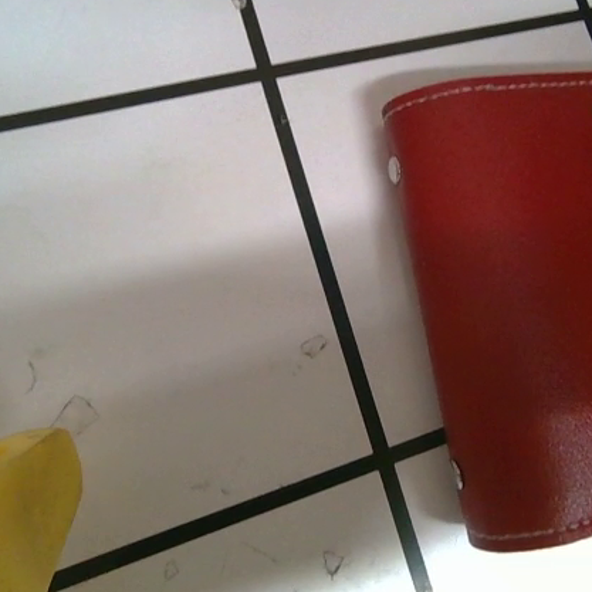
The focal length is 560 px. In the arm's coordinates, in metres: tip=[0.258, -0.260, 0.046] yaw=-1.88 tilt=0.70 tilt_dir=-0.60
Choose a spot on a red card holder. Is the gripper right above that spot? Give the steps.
Red card holder: at (534, 179)
Where the gripper would land: (315, 435)
Error right in the picture ≈ 0.050 m
Error up in the picture ≈ 0.060 m
Picture right, in the arm's axes = (cos(yaw), sin(yaw)) = (cos(-1.88), sin(-1.88)) = (-0.304, -0.953)
Picture up, in the arm's axes = (-sin(yaw), cos(yaw)) = (0.953, -0.304)
Move = error right · picture right + error up · picture up = 0.050 · (-0.304, -0.953) + 0.060 · (0.953, -0.304) = (0.042, -0.066) m
Goal = tip + move = (0.258, -0.260) + (0.042, -0.066) = (0.300, -0.326) m
Length of the move = √(0.042² + (-0.066)²) = 0.078 m
Lined up (within 0.02 m)? 0.078 ≥ 0.02, so no
